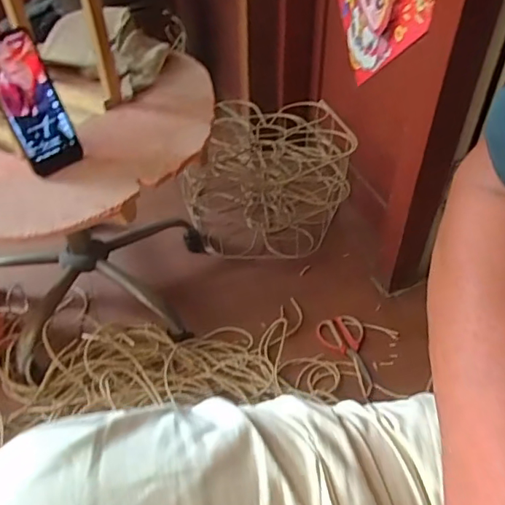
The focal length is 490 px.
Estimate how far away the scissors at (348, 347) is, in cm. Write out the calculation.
Opposite edges: (319, 322), (372, 388)
Actual size across the line of sight ≈ 16.3 cm
Size in pixels = sqrt((372 - 319)^2 + (388 - 322)^2) = 85 px
Depth = focal length * actual size / size in pixels = 490 * 16.3 / 85 = 94.0 cm
